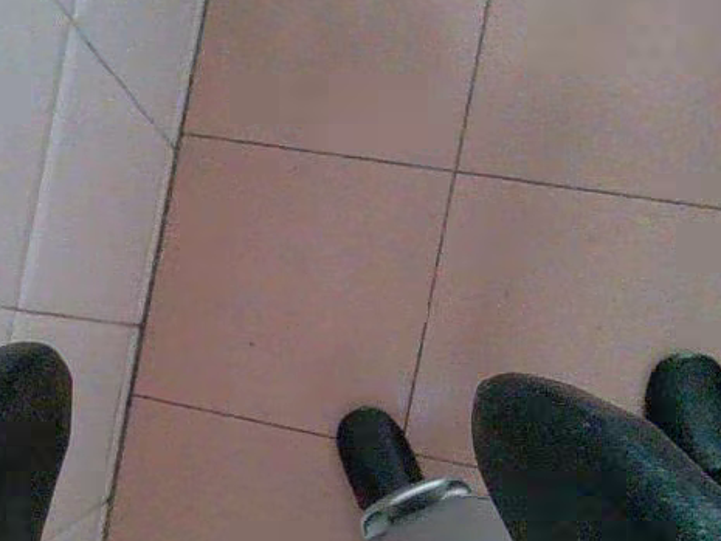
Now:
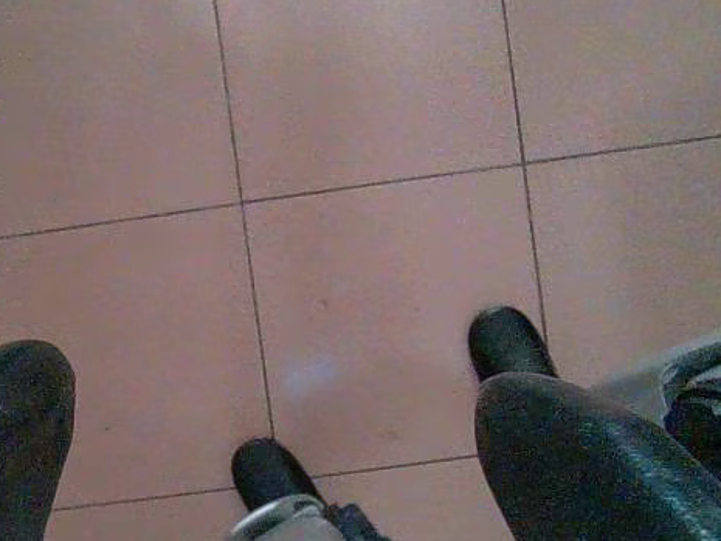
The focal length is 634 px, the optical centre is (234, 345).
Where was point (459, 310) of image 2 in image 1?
[650, 344]
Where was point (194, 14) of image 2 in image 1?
out of view
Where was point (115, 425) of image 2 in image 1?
[261, 346]
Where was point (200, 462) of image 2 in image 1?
[330, 408]
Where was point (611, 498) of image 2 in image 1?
on the gripper
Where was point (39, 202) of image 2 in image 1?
[259, 116]
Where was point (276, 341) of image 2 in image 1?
[445, 315]
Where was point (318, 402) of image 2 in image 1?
[467, 388]
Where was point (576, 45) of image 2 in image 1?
out of view
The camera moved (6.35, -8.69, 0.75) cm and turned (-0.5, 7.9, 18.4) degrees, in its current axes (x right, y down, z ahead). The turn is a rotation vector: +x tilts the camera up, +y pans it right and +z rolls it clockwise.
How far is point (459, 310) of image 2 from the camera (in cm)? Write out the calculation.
Match in image 1: (650, 344)
Lens distortion: small
Corrected for the turn = (650, 344) rotated by (0.5, -7.9, -18.4) degrees = (516, 230)
Parallax in y = 230 - 310 = -80 px
Pixels from centre = 230 - 345 = -115 px
Depth = (focal length × move down - pixels from centre × move ahead) / parallax = (634 × (-8.69) - (-115) × 0.75) / (-80) = (-5509.46 - (-86.25)) / (-80) = -5423.21 / (-80) = 67.8 cm
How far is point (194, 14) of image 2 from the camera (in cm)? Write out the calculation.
Match in image 1: out of view, so can't triangulate
Estimated depth ≈ 68.2 cm
